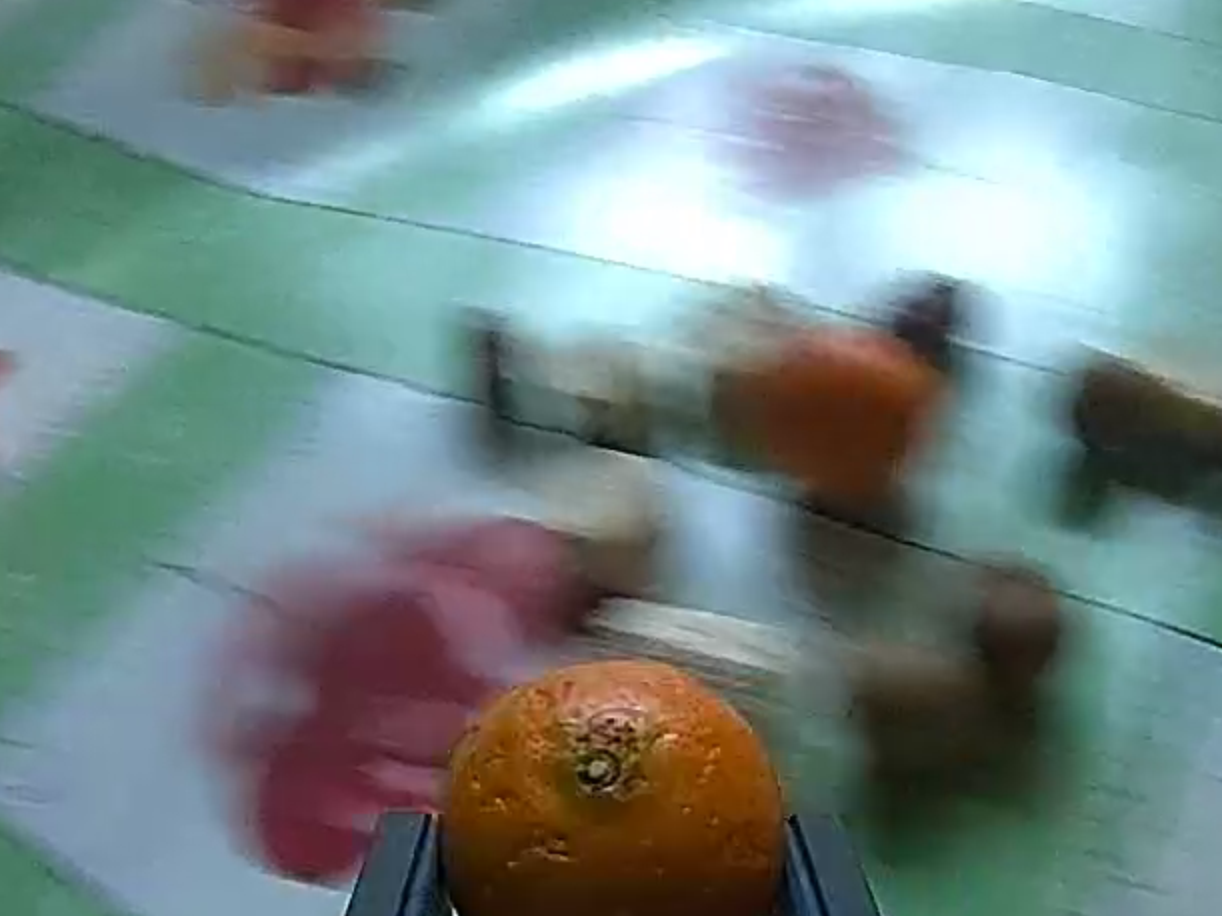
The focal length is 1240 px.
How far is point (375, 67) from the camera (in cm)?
39.1
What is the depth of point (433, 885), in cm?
10.9
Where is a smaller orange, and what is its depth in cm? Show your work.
Position in the image: (615, 819)
Opposite edges: (443, 831), (783, 831)
Size in the image = 783 - 443 = 340 px
Physical size: about 3.1 cm
Depth = focal length * physical size / size in the image = 1240 * 3.1 / 340 = 11.3 cm
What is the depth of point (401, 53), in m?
0.393
